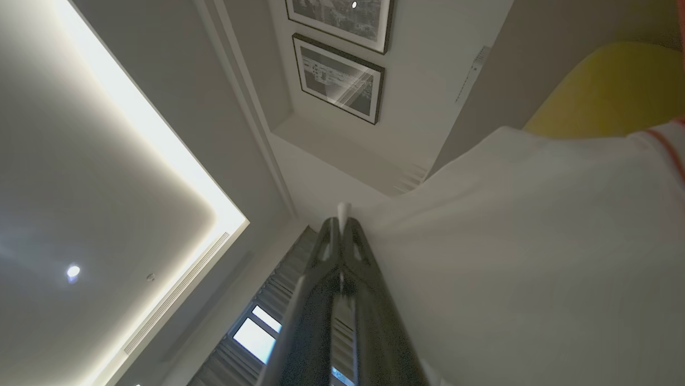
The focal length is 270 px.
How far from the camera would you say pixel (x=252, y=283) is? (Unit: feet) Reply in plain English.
Maybe 11.3 ft.
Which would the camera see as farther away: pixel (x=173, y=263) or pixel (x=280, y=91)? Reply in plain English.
The more distant is pixel (x=173, y=263).
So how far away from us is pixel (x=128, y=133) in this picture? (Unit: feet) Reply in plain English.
Looks like 5.8 ft.
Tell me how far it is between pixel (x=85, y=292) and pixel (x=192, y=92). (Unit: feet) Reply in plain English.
Close to 5.6 ft.
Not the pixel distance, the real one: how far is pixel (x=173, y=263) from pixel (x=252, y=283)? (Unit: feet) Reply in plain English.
Roughly 3.7 ft in a straight line.
